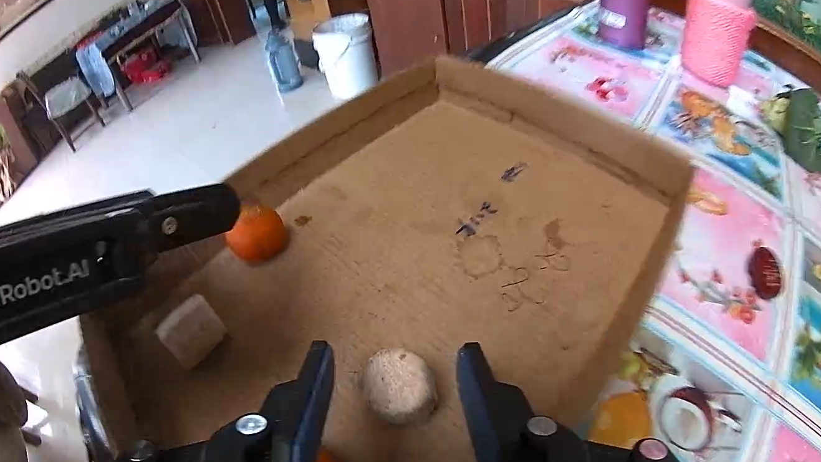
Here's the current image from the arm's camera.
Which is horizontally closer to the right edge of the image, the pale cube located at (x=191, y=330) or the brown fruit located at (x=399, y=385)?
The brown fruit.
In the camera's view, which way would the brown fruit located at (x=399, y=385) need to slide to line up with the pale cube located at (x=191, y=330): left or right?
Left.
